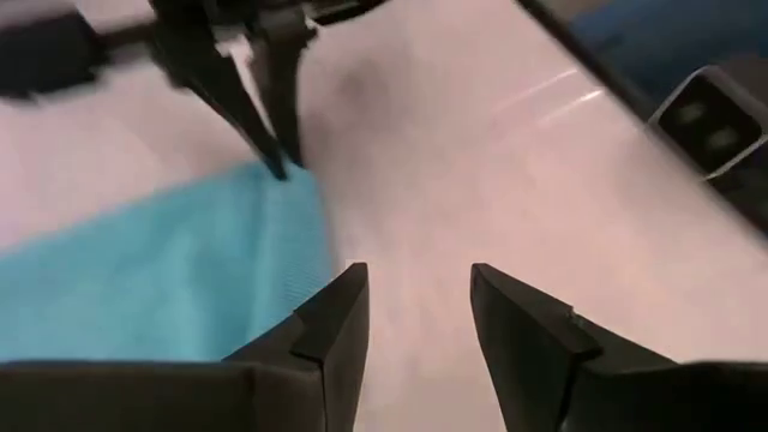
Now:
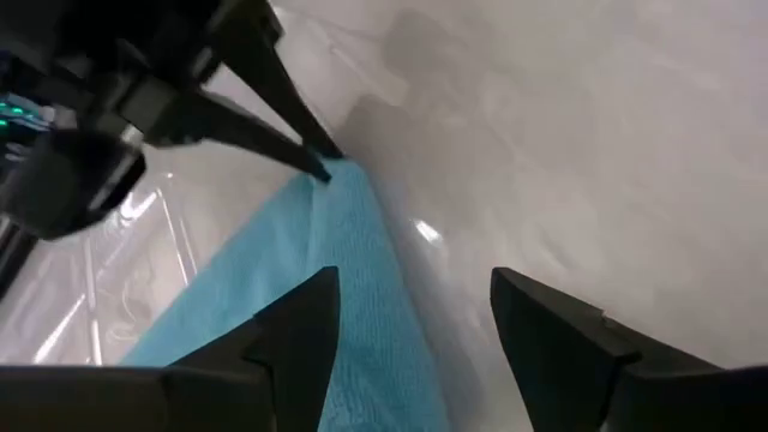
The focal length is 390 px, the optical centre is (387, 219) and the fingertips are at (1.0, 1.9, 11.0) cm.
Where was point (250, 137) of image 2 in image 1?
[239, 109]
